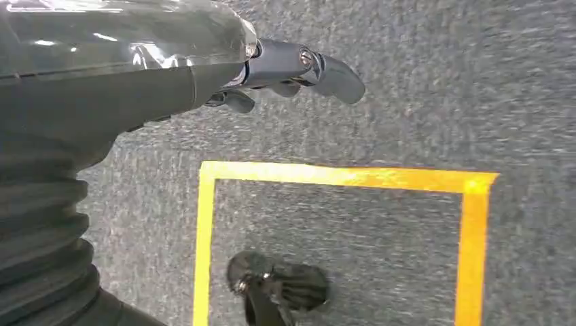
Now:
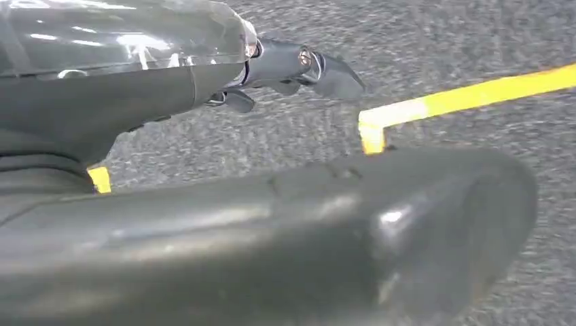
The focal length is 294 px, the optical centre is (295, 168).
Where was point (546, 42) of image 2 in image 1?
out of view
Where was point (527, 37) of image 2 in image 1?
out of view
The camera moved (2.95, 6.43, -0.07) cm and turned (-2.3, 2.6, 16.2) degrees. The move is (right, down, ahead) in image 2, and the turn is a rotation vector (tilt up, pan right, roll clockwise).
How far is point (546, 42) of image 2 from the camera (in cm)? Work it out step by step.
In image 1: out of view, so can't triangulate
Depth ≈ 23.3 cm
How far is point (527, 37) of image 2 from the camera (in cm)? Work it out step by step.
In image 1: out of view, so can't triangulate
Depth ≈ 23.6 cm
